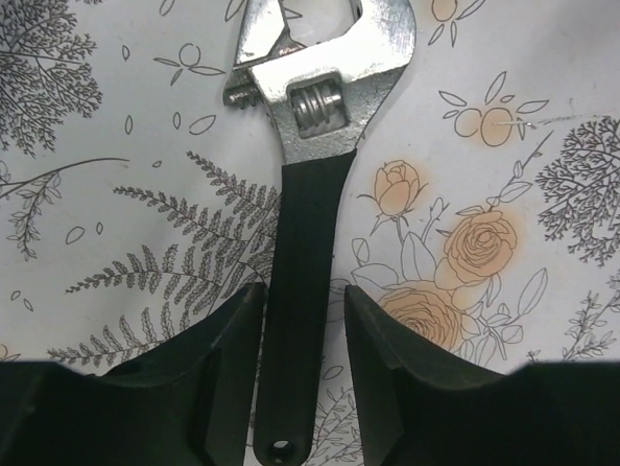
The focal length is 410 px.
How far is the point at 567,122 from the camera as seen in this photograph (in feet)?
0.458

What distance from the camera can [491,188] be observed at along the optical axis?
0.145 m

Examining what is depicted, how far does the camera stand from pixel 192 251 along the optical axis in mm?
145

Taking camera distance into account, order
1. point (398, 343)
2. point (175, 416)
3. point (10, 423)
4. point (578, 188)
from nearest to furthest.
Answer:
point (10, 423), point (175, 416), point (398, 343), point (578, 188)

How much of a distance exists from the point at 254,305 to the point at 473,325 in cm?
8.8

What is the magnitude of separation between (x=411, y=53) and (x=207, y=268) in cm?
9.8

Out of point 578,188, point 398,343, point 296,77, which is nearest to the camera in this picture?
point 398,343

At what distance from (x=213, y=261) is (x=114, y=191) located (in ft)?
0.134

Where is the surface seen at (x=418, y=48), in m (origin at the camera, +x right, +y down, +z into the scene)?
(0.034, -0.058, 0.130)

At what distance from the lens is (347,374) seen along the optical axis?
0.164 meters

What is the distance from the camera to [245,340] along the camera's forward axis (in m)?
0.113

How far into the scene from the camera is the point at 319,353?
0.153 m

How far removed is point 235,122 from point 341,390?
0.111 m

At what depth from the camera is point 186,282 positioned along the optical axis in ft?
0.486

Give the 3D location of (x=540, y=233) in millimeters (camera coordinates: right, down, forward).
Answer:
(85, 0, 151)

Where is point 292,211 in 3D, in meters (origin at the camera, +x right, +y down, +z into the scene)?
(-0.006, -0.007, 0.136)

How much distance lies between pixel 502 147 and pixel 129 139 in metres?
0.125

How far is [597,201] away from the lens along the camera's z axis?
14.9 centimetres

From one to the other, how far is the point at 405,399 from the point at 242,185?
9.6cm

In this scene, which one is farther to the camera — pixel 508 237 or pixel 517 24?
pixel 508 237

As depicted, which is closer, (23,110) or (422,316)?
(23,110)

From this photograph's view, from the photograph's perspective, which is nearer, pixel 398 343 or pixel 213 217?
pixel 398 343

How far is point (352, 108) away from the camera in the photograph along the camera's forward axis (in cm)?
12.8
